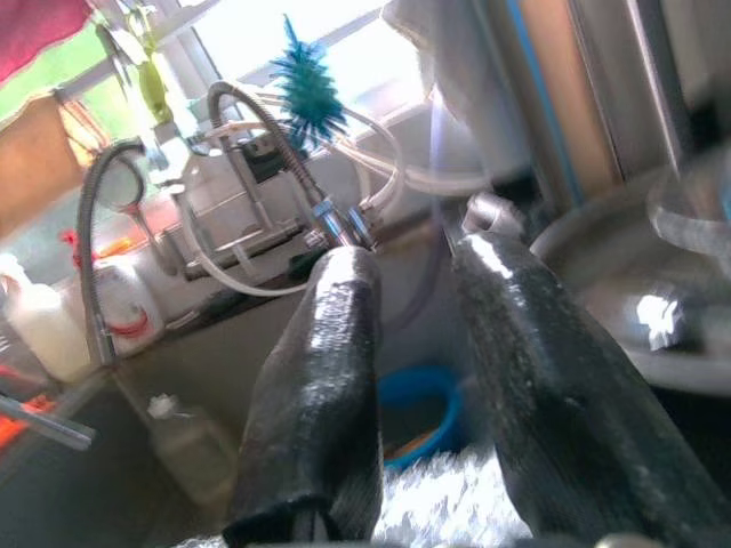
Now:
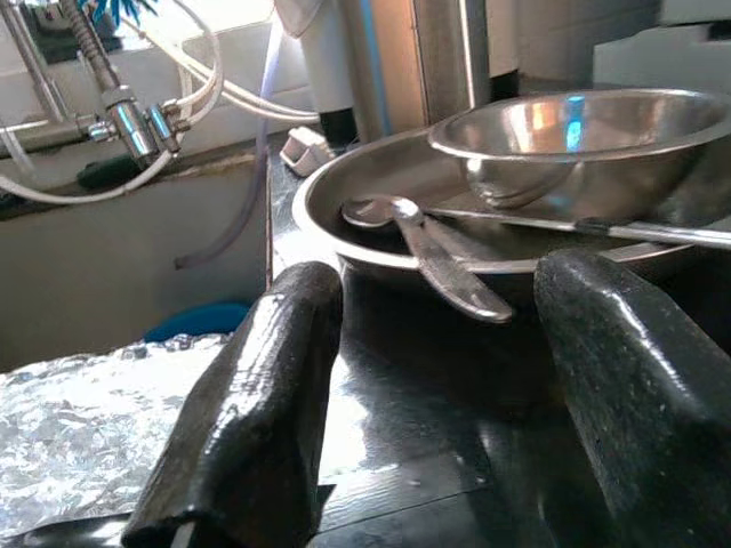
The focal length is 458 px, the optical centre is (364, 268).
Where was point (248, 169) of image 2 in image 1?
[426, 242]
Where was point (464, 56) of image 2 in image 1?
[651, 101]
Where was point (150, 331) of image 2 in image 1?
hidden
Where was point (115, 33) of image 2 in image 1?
[304, 147]
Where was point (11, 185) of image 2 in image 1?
[240, 286]
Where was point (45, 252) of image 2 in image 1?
[267, 338]
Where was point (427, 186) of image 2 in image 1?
[642, 250]
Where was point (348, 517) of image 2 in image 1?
out of view
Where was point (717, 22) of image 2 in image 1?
out of view
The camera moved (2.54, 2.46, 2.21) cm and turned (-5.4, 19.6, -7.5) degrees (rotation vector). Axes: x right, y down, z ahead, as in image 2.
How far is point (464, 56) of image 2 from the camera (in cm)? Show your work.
Match in image 1: (651, 101)
Lens distortion: small
Without the rotation = (651, 101) rotated by (5.4, -19.6, 7.5) degrees = (490, 104)
Shift in y = 104 - 56 = 48 px
Pixels from centre = 104 - 268 = -164 px
Depth = (focal length * move down - pixels from centre * move ahead) / shift = (458 * 2.46 - (-164) * 2.21) / 48 = (1126.68 - (-362.44)) / 48 = 1489.12 / 48 = 31.0 cm
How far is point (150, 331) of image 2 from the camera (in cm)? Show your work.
Match in image 1: hidden, so can't triangulate
Estimated depth ~ 55.8 cm
